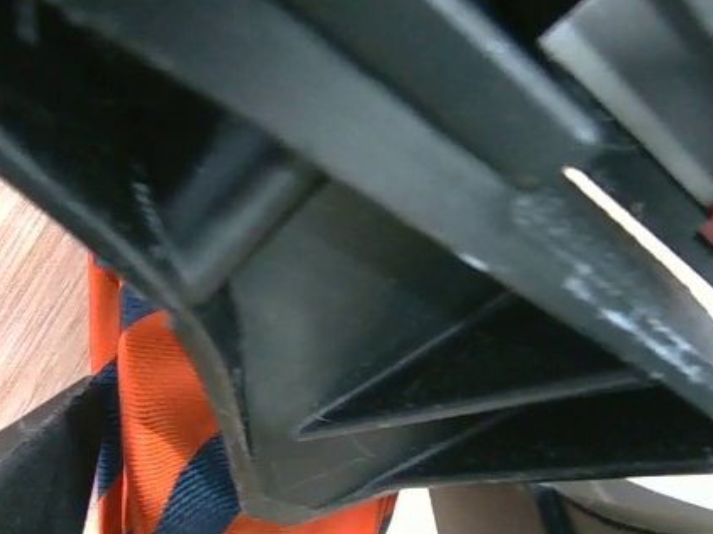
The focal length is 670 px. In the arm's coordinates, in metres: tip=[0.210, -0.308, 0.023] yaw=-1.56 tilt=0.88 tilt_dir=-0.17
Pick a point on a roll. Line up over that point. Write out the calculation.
Roll: at (168, 477)
Where the gripper would land: (263, 392)
Offset right in the image: about -0.023 m
Offset up in the image: about -0.008 m
Image right, in the arm's axes = (cos(yaw), sin(yaw)) = (cos(-1.56), sin(-1.56)) = (0.011, -1.000)
Image up, in the arm's axes = (-sin(yaw), cos(yaw)) = (1.000, 0.011)
Move = offset right * image right + offset up * image up = -0.023 * (0.011, -1.000) + (-0.008) * (1.000, 0.011) = (-0.008, 0.023) m
Target = tip + move = (0.210, -0.308) + (-0.008, 0.023) = (0.202, -0.285) m
Distance to move = sqrt((-0.008)^2 + 0.023^2) = 0.024 m
Lined up already (within 0.02 m)? 0.024 >= 0.02, so no
